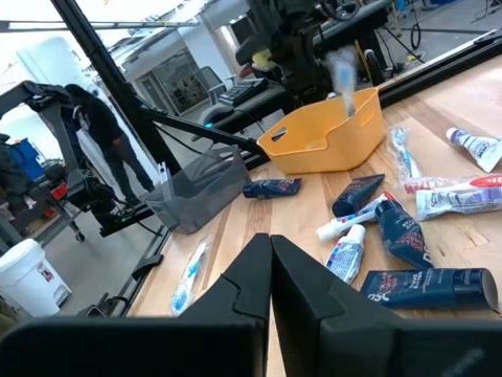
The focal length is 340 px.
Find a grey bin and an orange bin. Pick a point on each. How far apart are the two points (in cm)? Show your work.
Grey bin: at (187, 200), depth ≈ 63.2 cm
Orange bin: at (317, 153), depth ≈ 53.8 cm
Difference across the image ≈ 23.2 cm
Depth difference = 63.2 − 53.8 = 9.4 cm
Total distance = √(difference across the image² + depth difference²) = √(23.2² + 9.4²) = 25.0 cm
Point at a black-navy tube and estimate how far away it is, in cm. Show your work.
Pixel: (433, 288)
Edge pixels: (429, 269), (429, 308)
Span in the image = 308 − 269 = 39 px
Actual span ≈ 2.9 cm
Distance from the camera = focal length × actual span ÷ span in the image = 340 × 2.9 ÷ 39 = 25.3 cm
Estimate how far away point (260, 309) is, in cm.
6.1
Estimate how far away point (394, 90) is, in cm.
71.0
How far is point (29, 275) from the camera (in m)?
2.387
